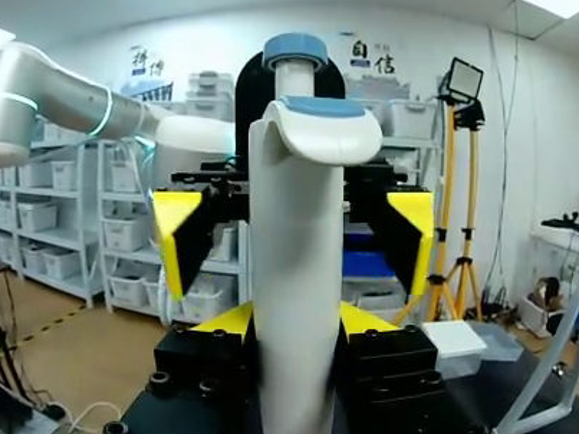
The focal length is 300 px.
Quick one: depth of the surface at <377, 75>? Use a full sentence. The distance between the lens and the surface at <377, 75> is 214 centimeters.
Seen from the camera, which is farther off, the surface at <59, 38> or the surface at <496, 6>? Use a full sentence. Comparing the surface at <59, 38> with the surface at <496, 6>, the object at greater depth is the surface at <59, 38>.
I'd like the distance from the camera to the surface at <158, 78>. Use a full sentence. From the lens, the surface at <158, 78> is about 233 centimeters away.
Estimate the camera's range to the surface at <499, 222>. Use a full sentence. The depth at the surface at <499, 222> is 215 centimeters.
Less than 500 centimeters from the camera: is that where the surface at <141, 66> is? yes
